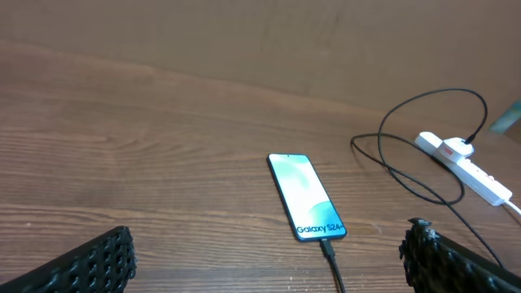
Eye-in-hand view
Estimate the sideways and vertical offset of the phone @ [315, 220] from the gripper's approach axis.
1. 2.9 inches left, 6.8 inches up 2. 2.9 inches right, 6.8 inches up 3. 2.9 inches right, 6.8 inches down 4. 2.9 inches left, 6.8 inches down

3

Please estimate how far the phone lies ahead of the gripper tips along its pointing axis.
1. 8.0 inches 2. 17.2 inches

1

